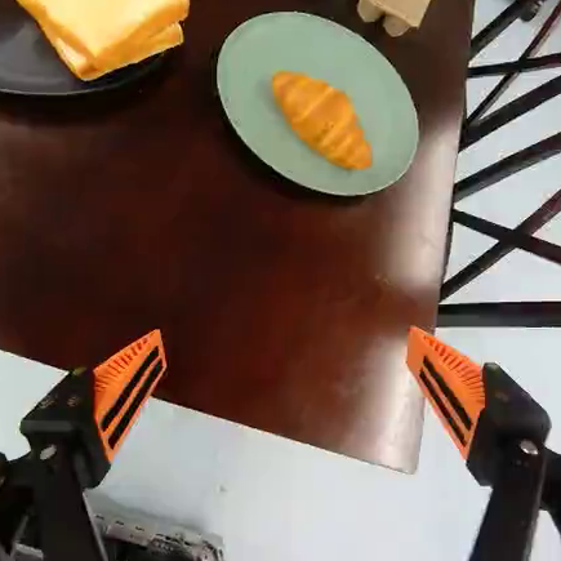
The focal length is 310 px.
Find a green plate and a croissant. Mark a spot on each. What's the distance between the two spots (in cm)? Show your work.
Green plate: pixel (245, 79), depth ≈ 34.1 cm
Croissant: pixel (323, 120), depth ≈ 32.5 cm
Gap in the image plane ≈ 10.0 cm
Depth gap = 34.1 − 32.5 = 1.6 cm
Total distance = √(gap in the image plane² + depth gap²) = √(10.0² + 1.6²) = 10.1 cm
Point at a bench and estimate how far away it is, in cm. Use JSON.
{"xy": [209, 240], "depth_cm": 28.9}
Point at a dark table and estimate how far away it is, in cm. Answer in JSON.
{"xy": [235, 279], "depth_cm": 28.6}
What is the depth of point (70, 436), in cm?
10.8
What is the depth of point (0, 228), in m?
0.24
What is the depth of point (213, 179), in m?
0.31
